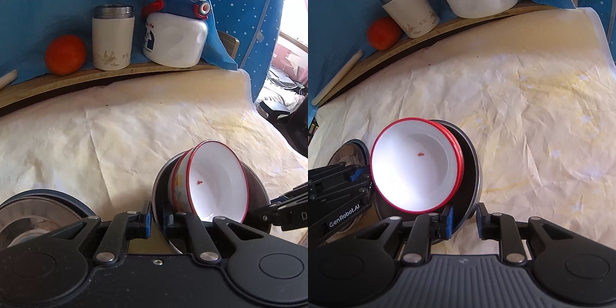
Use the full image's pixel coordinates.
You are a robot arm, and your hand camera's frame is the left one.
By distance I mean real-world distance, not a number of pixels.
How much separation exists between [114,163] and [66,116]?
13.3 cm

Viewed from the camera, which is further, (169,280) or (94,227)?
(94,227)

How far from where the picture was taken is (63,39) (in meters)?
0.204

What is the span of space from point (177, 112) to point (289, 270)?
11.42 inches

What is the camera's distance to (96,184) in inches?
7.88

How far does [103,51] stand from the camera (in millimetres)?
232

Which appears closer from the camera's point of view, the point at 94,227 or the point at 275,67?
the point at 94,227

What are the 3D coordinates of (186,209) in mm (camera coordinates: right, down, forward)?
(24, 40, 122)

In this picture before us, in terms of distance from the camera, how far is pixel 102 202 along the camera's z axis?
187 mm

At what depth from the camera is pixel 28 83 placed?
22.6 cm

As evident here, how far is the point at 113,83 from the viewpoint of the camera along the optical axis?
1.016ft

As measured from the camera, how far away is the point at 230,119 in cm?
31.4

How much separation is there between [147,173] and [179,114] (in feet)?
0.452

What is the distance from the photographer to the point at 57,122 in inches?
10.21

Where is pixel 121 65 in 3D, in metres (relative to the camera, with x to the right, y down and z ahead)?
(-0.052, -0.144, 0.258)

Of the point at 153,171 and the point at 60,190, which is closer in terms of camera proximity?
the point at 60,190

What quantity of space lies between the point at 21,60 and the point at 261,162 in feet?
1.482
